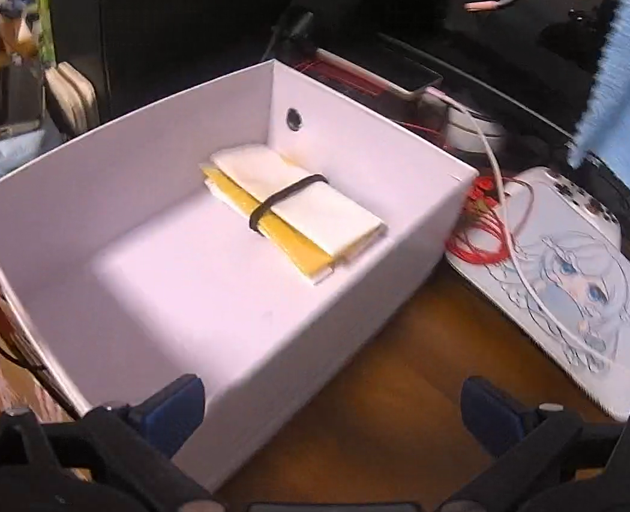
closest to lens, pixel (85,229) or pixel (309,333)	Pixel (309,333)
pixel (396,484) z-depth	26.1 cm
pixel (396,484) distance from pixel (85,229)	29.2 cm
